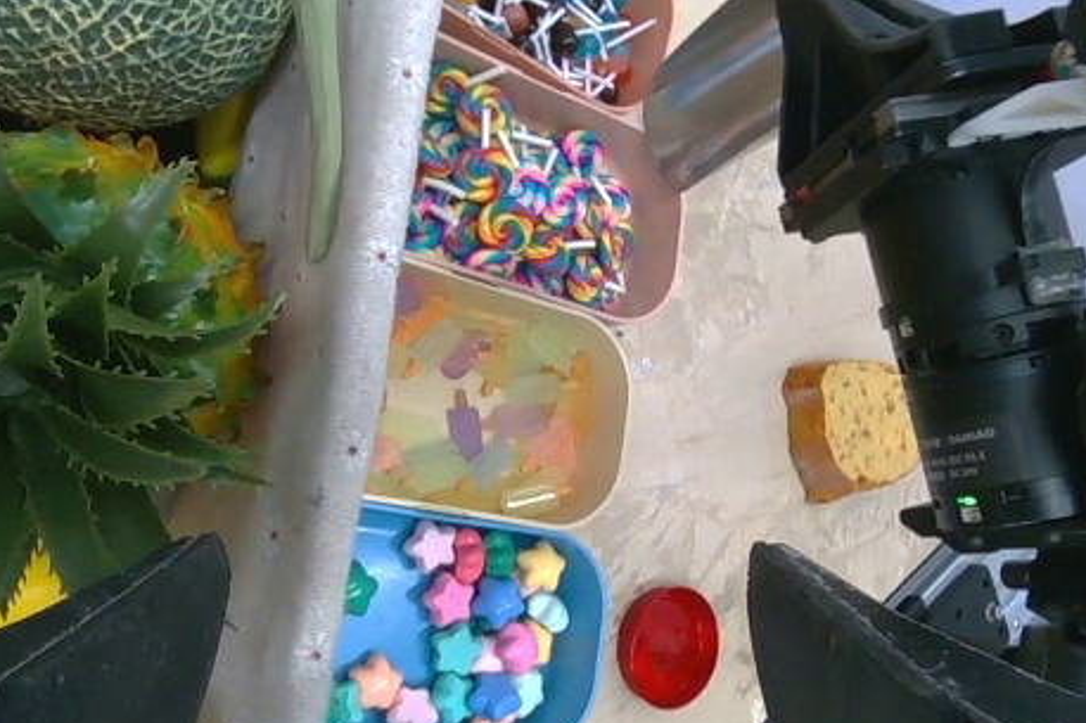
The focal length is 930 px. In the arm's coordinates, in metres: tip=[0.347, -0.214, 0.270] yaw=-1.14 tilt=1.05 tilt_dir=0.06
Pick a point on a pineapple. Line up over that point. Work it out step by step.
Pineapple: at (32, 325)
Going straight down, the gripper lands at: (314, 537)
Error right in the image ≈ -0.062 m
Error up in the image ≈ 0.038 m
Image right, in the arm's axes = (cos(yaw), sin(yaw)) = (cos(-1.14), sin(-1.14)) = (0.418, -0.909)
Image up, in the arm's axes = (-sin(yaw), cos(yaw)) = (0.909, 0.418)
Move = error right × image right + error up × image up = -0.062 × (0.418, -0.909) + 0.038 × (0.909, 0.418) = (0.009, 0.072) m
Target = tip + move = (0.347, -0.214) + (0.009, 0.072) = (0.356, -0.142) m
Length of the move = √(0.009² + 0.072²) = 0.073 m
Lined up before moving (within 0.02 m)? 0.073 ≥ 0.02, so no
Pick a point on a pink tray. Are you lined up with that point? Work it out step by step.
Pink tray: at (548, 110)
Going straight down, the gripper lands at: (314, 537)
Error right in the image ≈ 0.162 m
Error up in the image ≈ 0.193 m
Image right, in the arm's axes = (cos(yaw), sin(yaw)) = (cos(-1.14), sin(-1.14)) = (0.418, -0.909)
Image up, in the arm's axes = (-sin(yaw), cos(yaw)) = (0.909, 0.418)
Move = error right × image right + error up × image up = 0.162 × (0.418, -0.909) + 0.193 × (0.909, 0.418) = (0.243, -0.067) m
Target = tip + move = (0.347, -0.214) + (0.243, -0.067) = (0.590, -0.281) m
Length of the move = √(0.243² + (-0.067)²) = 0.252 m
Lined up (within 0.02 m)? 0.252 ≥ 0.02, so no
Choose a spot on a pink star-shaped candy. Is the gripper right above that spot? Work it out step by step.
Pink star-shaped candy: at (411, 717)
Going straight down, the gripper lands at: (314, 537)
Error right in the image ≈ 0.106 m
Error up in the image ≈ -0.085 m
Image right, in the arm's axes = (cos(yaw), sin(yaw)) = (cos(-1.14), sin(-1.14)) = (0.418, -0.909)
Image up, in the arm's axes = (-sin(yaw), cos(yaw)) = (0.909, 0.418)
Move = error right × image right + error up × image up = 0.106 × (0.418, -0.909) + (-0.085) × (0.909, 0.418) = (-0.033, -0.132) m
Target = tip + move = (0.347, -0.214) + (-0.033, -0.132) = (0.314, -0.346) m
Length of the move = √((-0.033)² + (-0.132)²) = 0.136 m
Lined up (within 0.02 m)? 0.136 ≥ 0.02, so no
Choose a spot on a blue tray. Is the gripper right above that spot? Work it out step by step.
Blue tray: at (394, 626)
Going straight down, the gripper lands at: (314, 537)
Error right in the image ≈ 0.104 m
Error up in the image ≈ -0.048 m
Image right, in the arm's axes = (cos(yaw), sin(yaw)) = (cos(-1.14), sin(-1.14)) = (0.418, -0.909)
Image up, in the arm's axes = (-sin(yaw), cos(yaw)) = (0.909, 0.418)
Move = error right × image right + error up × image up = 0.104 × (0.418, -0.909) + (-0.048) × (0.909, 0.418) = (0.000, -0.115) m
Target = tip + move = (0.347, -0.214) + (0.000, -0.115) = (0.347, -0.329) m
Length of the move = √(0.000² + (-0.115)²) = 0.115 m
Lined up (within 0.02 m)? 0.115 ≥ 0.02, so no
